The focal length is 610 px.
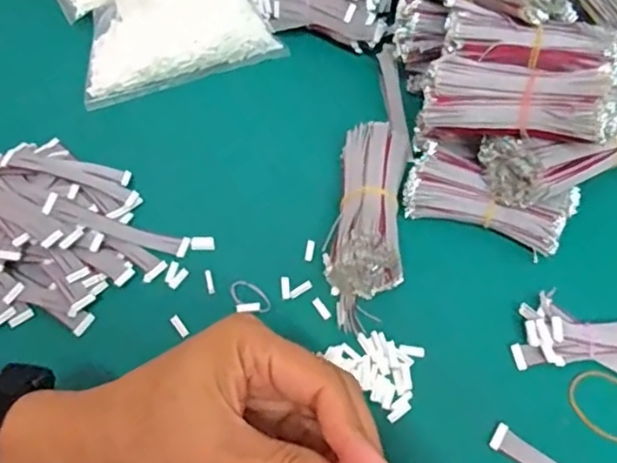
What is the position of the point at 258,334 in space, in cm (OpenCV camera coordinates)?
(-2.0, 4.1, 24.2)

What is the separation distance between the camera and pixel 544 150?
0.326 metres

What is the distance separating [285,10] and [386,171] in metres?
0.177

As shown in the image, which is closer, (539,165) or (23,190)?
(539,165)

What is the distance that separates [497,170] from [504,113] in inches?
1.55

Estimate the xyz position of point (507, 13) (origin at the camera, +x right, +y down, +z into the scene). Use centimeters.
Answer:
(11.5, -12.6, 34.6)

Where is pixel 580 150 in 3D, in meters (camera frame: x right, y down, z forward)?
(0.146, -0.043, 0.325)

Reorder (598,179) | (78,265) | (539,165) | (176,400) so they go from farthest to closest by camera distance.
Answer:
(598,179), (78,265), (539,165), (176,400)

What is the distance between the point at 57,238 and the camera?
14.15 inches

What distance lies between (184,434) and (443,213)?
0.213 meters

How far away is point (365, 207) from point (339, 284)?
48mm

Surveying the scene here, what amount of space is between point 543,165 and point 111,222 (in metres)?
0.257

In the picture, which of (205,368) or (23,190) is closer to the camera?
(205,368)

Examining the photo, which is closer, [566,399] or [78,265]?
[566,399]

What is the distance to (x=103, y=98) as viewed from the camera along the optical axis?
1.488 feet

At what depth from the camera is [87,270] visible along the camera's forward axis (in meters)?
0.360

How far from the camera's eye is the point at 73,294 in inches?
13.93

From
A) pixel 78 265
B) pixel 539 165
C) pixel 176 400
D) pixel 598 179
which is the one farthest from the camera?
pixel 598 179

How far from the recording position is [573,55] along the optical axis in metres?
0.338

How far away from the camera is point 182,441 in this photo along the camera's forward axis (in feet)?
0.733

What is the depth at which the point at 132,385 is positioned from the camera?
0.243m

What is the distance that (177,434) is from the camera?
0.736 feet

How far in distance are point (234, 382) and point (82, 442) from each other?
0.198 feet
